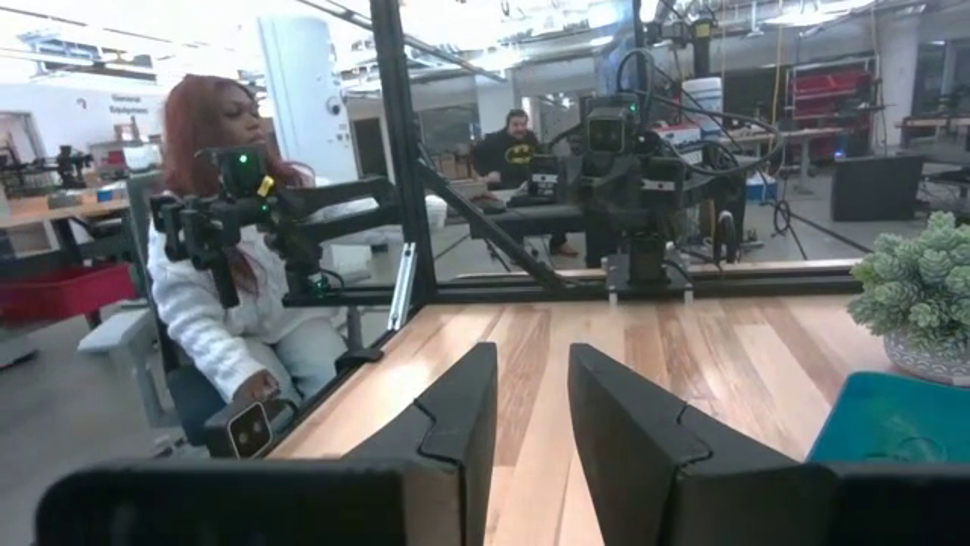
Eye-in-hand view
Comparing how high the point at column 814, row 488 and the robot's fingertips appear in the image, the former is lower.
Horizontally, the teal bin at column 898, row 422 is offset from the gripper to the right.
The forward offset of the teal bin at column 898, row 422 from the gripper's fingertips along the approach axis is 7.2 in.
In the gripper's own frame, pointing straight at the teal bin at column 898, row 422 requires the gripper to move down.
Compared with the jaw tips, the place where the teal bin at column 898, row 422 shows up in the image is lower.
